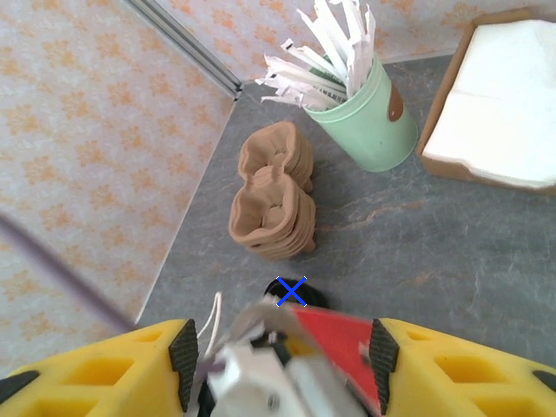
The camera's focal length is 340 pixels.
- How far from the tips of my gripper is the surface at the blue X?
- ~0.374 metres
